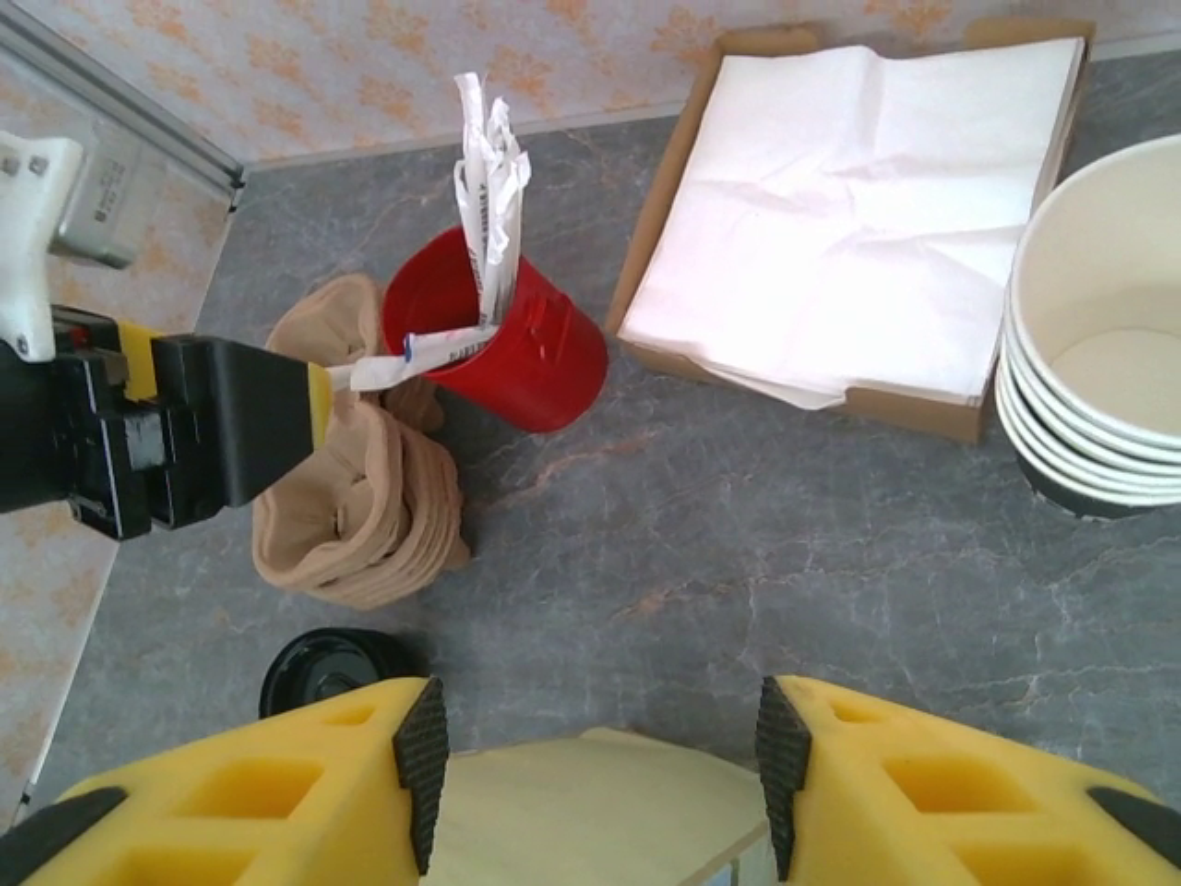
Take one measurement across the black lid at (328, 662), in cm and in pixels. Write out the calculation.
True size ≈ 8.4 cm
Opposite edges: (265, 680), (398, 644)
Size in the image = √((398 - 265)² + (680 - 644)²) = 138 px
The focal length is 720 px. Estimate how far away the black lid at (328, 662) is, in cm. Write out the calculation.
Distance = focal length × true size / size in the image = 720 × 8.4 / 138 = 43.8 cm
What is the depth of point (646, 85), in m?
0.538
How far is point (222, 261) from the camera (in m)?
0.734
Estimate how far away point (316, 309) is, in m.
0.499
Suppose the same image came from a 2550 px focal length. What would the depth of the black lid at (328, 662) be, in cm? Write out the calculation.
Distance = focal length × true size / size in the image = 2550 × 8.4 / 138 = 155.2 cm
